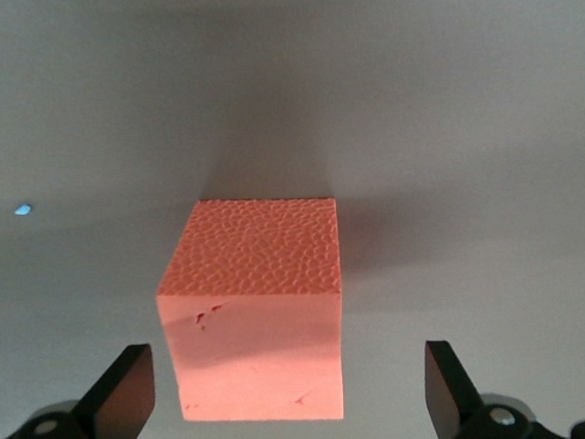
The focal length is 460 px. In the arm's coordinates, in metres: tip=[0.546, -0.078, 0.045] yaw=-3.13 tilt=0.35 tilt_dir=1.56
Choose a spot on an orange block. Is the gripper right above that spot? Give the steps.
Orange block: pixel (249, 292)
Where the gripper would land: (289, 350)
Error right in the picture ≈ -0.013 m
Error up in the picture ≈ 0.025 m
Picture right, in the arm's axes = (cos(yaw), sin(yaw)) = (cos(-3.13), sin(-3.13)) = (-1.000, -0.012)
Picture up, in the arm's axes = (-sin(yaw), cos(yaw)) = (0.012, -1.000)
Move = error right × picture right + error up × picture up = -0.013 × (-1.000, -0.012) + 0.025 × (0.012, -1.000) = (0.013, -0.025) m
Target = tip + move = (0.546, -0.078) + (0.013, -0.025) = (0.559, -0.103) m
Distance to move = √(0.013² + (-0.025)²) = 0.028 m
Lined up (within 0.02 m)? 0.028 ≥ 0.02, so no
